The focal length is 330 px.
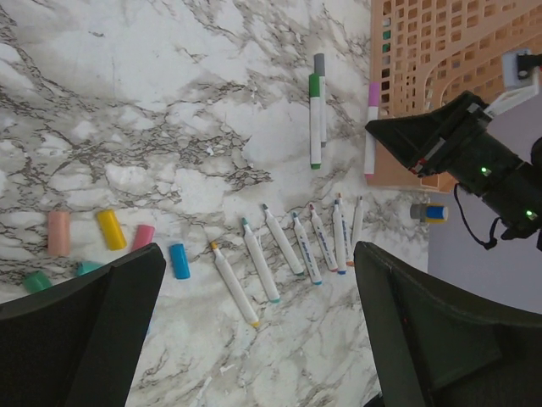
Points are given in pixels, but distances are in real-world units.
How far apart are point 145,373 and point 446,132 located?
376mm

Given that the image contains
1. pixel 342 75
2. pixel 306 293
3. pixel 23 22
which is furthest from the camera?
pixel 342 75

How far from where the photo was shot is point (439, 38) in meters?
0.481

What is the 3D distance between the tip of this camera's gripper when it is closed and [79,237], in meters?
0.162

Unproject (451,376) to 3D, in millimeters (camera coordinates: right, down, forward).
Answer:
(38, 36, 71)

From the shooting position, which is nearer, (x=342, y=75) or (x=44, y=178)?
(x=44, y=178)

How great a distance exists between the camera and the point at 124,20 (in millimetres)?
258

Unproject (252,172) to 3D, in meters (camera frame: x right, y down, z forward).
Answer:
(-0.023, -0.039, 0.364)

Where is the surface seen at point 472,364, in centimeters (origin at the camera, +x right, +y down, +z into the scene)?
(3.8, 3.0, 6.3)

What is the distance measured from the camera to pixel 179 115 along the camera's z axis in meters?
0.296

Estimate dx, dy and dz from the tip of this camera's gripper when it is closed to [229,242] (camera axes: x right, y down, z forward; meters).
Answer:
(-0.038, 0.017, 0.194)

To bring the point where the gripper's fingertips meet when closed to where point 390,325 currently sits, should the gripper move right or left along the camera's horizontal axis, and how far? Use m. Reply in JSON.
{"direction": "right", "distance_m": 0.045}

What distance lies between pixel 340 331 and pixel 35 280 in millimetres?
418

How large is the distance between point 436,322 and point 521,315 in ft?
0.056

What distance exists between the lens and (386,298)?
0.109m

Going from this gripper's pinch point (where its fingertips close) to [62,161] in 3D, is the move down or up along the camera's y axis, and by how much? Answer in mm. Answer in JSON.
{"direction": "up", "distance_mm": 51}

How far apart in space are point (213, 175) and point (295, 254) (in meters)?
0.160

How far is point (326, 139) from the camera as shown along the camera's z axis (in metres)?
0.443

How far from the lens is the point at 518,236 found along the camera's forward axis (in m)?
0.335

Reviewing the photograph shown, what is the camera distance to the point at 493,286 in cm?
72.8

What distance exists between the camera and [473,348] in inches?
2.47

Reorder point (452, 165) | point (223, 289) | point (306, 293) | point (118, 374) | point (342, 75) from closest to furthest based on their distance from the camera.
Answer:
point (118, 374), point (223, 289), point (452, 165), point (306, 293), point (342, 75)

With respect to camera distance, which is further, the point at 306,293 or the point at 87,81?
the point at 306,293

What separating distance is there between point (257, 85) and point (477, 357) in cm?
34.8

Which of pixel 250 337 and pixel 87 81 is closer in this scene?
pixel 87 81

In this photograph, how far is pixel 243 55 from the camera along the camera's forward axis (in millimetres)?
348

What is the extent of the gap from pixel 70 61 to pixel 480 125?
0.374m
